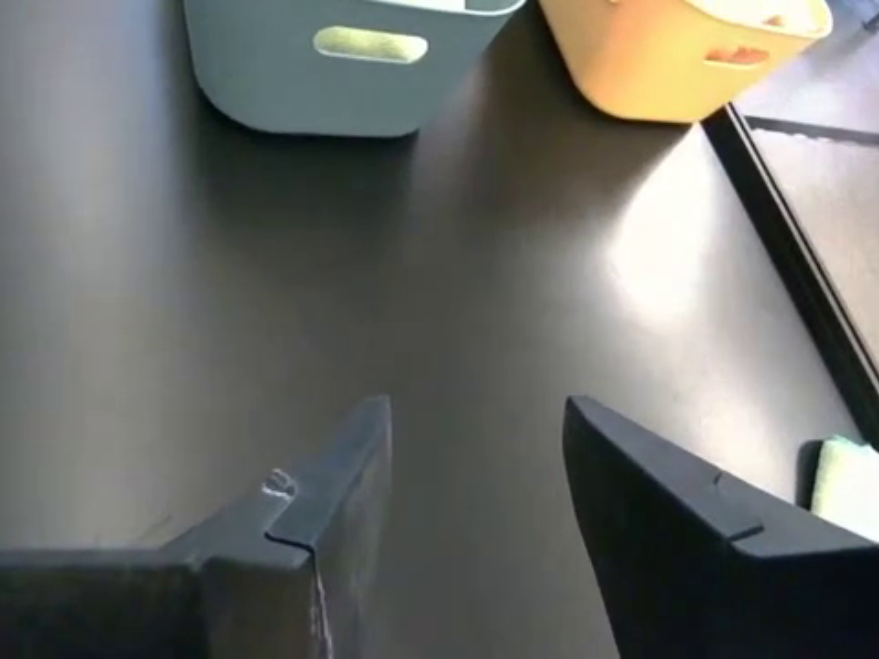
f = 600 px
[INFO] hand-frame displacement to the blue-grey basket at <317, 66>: left: 2.9 inches, then up: 3.0 inches, then forward: 9.8 inches
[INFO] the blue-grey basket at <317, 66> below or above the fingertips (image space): above
